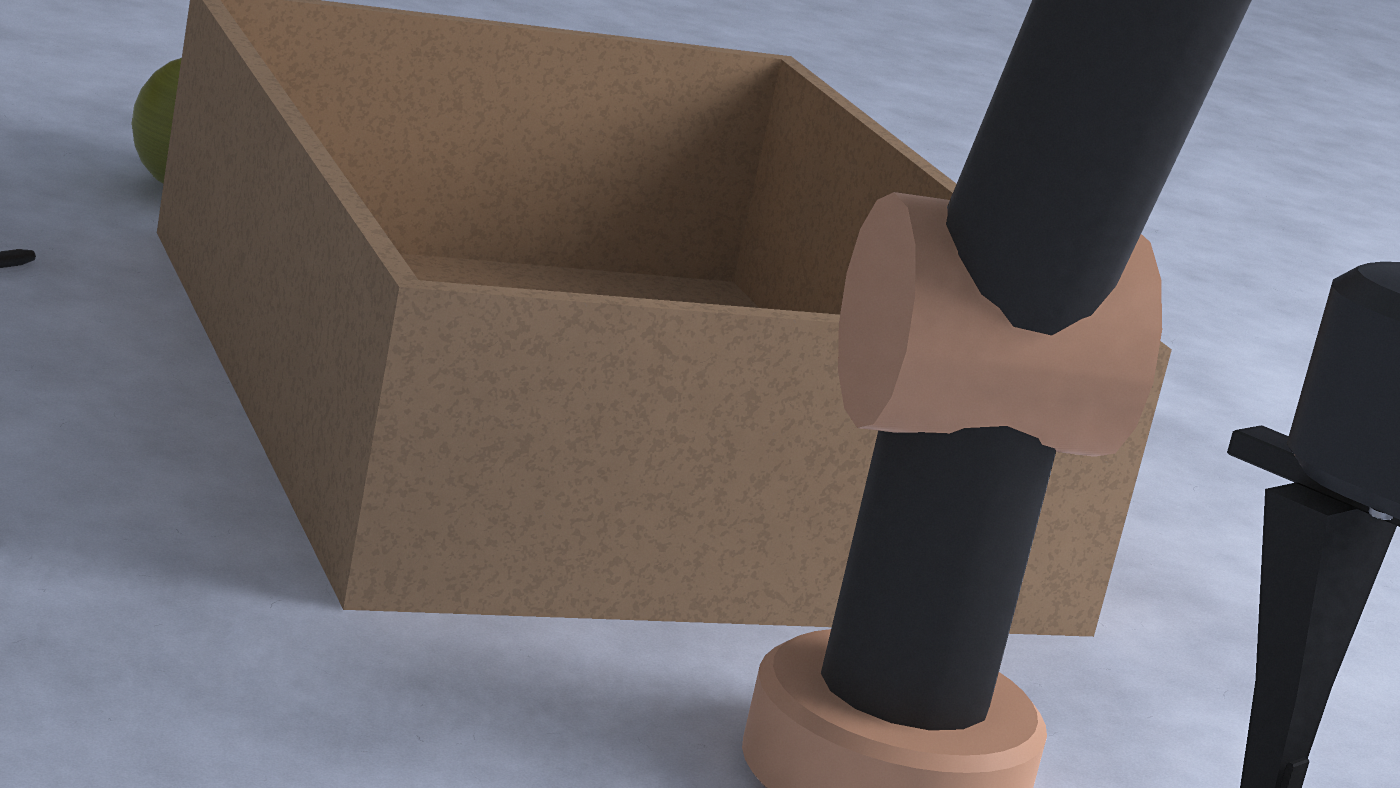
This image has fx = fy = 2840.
- what depth is the surface at (903, 127) at
(in cm) Roughly is fine.
- about 184 centimetres
- Estimate depth: the surface at (148, 184). (in cm) Roughly is fine.
- about 140 centimetres
- What is the distance between the camera and the surface at (388, 541)? (in cm) Roughly is fine.
- about 98 centimetres
- Which object lies further away from the lens, the surface at (186, 504) or the surface at (1395, 602)?
- the surface at (1395, 602)
- Not the pixel distance, the real one: how far is the surface at (388, 541) from the surface at (1119, 650)? (in cm) Roughly is fine.
- about 30 centimetres
- Check which of the surface at (1119, 650) and the surface at (981, 758) is farther from the camera.
- the surface at (1119, 650)
